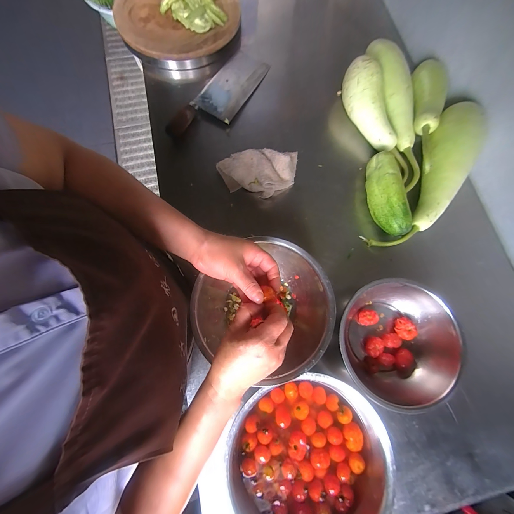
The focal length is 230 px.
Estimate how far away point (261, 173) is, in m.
0.486
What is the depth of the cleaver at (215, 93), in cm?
58.3
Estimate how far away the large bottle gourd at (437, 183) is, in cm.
50.8
